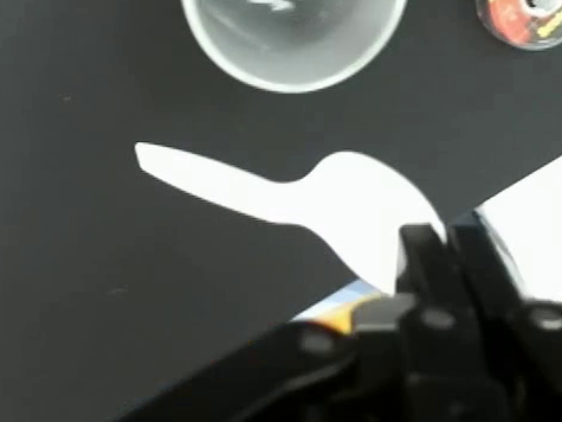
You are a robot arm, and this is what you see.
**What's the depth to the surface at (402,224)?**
approximately 6.7 in

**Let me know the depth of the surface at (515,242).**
approximately 33.1 in

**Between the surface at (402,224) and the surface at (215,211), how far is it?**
approximately 13.0 in

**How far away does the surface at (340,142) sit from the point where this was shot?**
approximately 19.4 in

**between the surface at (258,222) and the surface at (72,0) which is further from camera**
the surface at (258,222)

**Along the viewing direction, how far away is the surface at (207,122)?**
approximately 18.4 in

